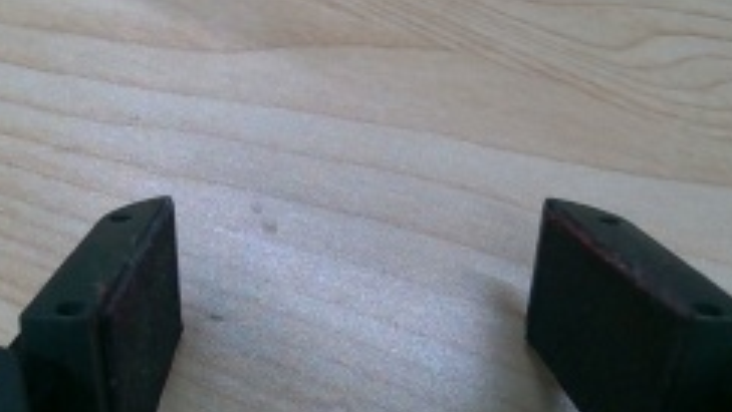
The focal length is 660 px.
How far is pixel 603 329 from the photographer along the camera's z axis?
0.080 metres

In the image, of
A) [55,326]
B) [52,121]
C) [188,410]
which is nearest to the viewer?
[55,326]

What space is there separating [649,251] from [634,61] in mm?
77

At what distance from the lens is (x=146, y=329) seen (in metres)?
0.076

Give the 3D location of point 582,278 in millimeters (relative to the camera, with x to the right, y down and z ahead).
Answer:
(27, 9, 84)

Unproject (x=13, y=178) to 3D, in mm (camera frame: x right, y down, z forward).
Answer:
(-66, -5, 117)

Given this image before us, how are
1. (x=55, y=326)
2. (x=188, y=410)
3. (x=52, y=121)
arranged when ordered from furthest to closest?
(x=52, y=121)
(x=188, y=410)
(x=55, y=326)

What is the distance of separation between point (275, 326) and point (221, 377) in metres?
0.012

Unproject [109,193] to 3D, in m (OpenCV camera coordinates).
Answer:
(-0.047, -0.002, 0.117)

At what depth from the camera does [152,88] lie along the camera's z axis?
0.429 feet

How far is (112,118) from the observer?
0.126 m

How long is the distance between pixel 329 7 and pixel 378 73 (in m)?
0.022

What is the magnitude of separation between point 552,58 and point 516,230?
0.145 ft

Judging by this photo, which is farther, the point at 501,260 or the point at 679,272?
the point at 501,260

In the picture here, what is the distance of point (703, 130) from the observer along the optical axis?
13.7cm

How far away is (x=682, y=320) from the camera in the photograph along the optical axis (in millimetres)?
68

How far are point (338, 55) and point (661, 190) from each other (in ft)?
0.224

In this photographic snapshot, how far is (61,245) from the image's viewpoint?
11.1cm

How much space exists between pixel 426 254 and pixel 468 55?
0.049 metres

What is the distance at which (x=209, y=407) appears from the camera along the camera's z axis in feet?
0.326

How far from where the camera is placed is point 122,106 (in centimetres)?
12.8

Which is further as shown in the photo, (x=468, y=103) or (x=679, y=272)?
(x=468, y=103)

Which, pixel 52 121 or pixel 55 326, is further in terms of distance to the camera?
pixel 52 121
